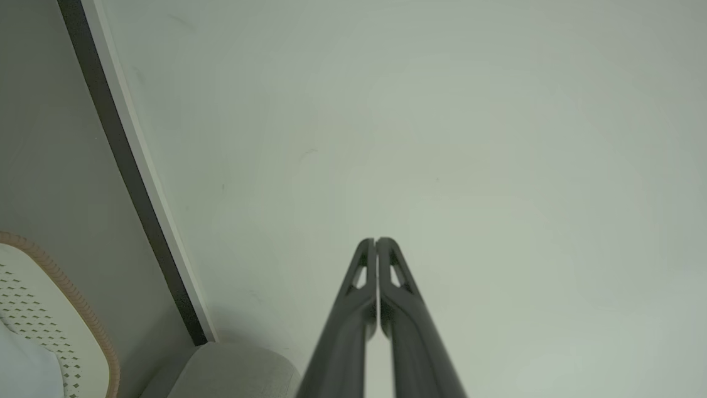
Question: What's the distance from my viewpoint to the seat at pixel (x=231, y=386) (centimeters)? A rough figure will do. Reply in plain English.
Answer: Measured from the camera, the seat at pixel (x=231, y=386) is 60 cm away.

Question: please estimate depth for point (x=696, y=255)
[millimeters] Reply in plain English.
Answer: From the lens, point (x=696, y=255) is about 602 mm away.

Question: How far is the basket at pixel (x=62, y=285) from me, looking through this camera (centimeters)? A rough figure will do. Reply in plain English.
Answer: The estimated depth of the basket at pixel (x=62, y=285) from the camera is 35 cm.

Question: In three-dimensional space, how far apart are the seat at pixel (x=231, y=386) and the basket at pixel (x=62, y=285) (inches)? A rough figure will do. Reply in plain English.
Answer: The real-world distance between the seat at pixel (x=231, y=386) and the basket at pixel (x=62, y=285) is approximately 15 in.

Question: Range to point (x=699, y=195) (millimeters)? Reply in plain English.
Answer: In this image, the depth of point (x=699, y=195) is roughly 546 mm.

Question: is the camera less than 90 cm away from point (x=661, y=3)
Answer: yes

